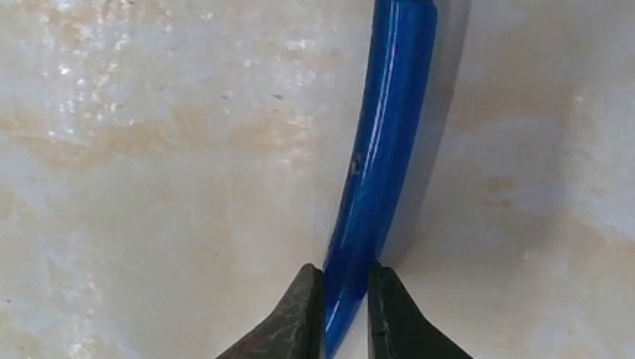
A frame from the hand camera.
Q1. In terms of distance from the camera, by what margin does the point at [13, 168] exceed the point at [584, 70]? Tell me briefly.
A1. Approximately 4.8cm.

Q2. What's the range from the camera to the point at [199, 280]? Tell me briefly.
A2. 17.1cm or so.

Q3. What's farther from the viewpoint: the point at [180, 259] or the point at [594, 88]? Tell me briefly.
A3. The point at [180, 259] is farther.

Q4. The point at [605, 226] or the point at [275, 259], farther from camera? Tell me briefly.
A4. The point at [275, 259].

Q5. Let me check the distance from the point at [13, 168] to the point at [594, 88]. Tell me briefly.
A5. It's about 14.3cm.

